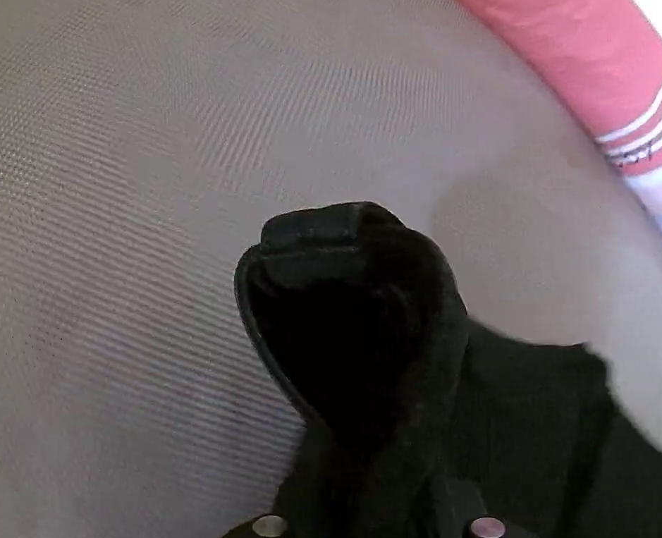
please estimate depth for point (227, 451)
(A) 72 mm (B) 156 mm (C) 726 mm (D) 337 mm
B
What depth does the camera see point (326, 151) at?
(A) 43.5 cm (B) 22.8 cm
B
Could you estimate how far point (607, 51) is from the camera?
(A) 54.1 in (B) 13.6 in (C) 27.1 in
B
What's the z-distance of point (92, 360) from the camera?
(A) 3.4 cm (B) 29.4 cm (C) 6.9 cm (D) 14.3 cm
D
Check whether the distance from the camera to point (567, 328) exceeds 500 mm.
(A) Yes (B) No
B
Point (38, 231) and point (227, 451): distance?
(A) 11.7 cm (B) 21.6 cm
A
